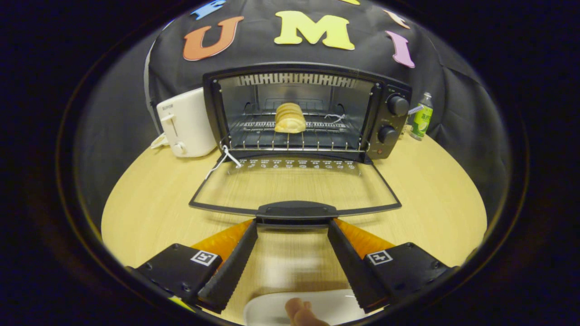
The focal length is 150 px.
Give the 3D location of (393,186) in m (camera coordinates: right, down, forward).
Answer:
(0.174, 0.035, 0.215)

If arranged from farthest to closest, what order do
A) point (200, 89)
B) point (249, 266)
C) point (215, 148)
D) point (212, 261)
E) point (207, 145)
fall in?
1. point (215, 148)
2. point (207, 145)
3. point (200, 89)
4. point (249, 266)
5. point (212, 261)

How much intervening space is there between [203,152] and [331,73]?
11.10 inches

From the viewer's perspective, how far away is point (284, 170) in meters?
0.247

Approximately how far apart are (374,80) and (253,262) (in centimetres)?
30.8

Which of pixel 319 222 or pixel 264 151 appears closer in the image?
pixel 319 222

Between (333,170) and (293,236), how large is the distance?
0.464ft

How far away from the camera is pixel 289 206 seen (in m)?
0.145

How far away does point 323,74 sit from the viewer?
15.4 cm

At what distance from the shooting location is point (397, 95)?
15.6 cm

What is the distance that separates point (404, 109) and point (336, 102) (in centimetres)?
21.1

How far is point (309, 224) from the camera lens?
0.459 ft

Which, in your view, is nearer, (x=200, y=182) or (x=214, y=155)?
(x=200, y=182)

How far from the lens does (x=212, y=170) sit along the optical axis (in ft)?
0.779

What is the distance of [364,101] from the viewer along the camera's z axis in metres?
0.200

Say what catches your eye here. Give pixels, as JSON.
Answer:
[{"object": "bench", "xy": [149, 203]}, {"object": "wire rack", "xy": [290, 136]}]

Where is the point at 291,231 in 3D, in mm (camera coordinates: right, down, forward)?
(-2, 86, 164)

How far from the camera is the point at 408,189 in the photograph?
207mm
